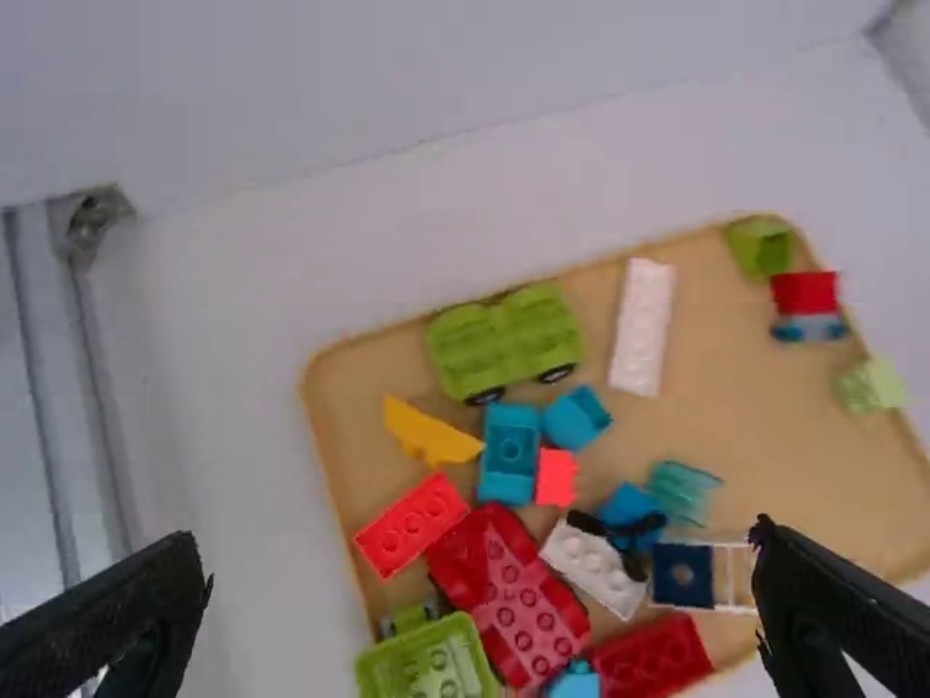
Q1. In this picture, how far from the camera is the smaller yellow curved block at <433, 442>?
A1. 33cm.

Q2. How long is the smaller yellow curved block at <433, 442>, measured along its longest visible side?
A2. 5cm.

